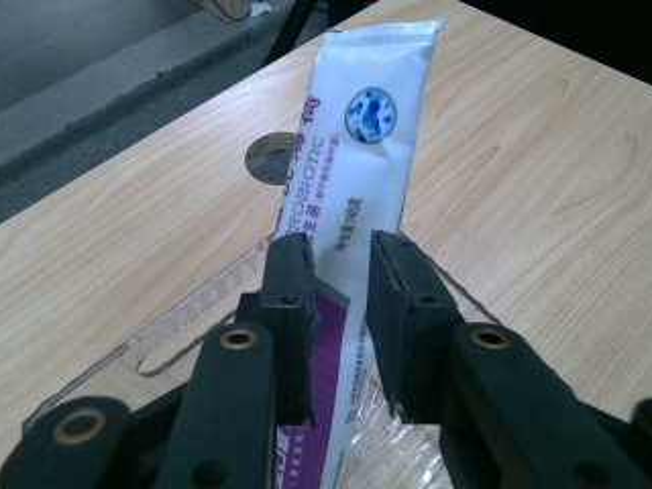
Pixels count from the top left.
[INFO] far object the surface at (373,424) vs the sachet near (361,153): the surface at (373,424)
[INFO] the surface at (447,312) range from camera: 3.0 inches
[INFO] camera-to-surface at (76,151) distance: 44.1 inches
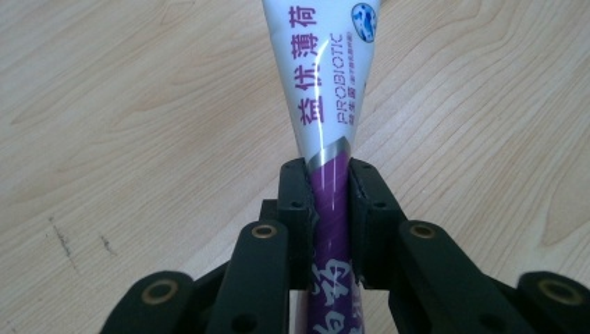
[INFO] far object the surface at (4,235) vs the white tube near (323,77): the surface at (4,235)
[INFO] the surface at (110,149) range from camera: 7.9 inches
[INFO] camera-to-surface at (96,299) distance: 6.7 inches
